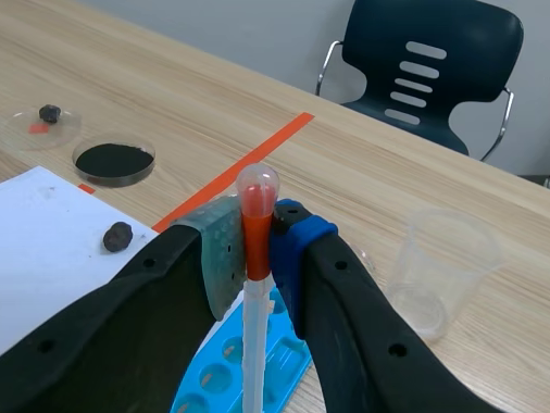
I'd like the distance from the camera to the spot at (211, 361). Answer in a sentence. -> The spot at (211, 361) sits about 259mm away.
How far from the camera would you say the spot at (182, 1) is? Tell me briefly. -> Approximately 1323mm.
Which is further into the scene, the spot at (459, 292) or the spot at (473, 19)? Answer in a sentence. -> The spot at (473, 19) is the farther one.
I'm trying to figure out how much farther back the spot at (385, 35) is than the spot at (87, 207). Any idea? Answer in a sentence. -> The gap is 706mm.
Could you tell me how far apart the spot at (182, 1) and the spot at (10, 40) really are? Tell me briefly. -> 734mm or so.
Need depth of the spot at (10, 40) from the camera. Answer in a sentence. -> The depth is 703mm.
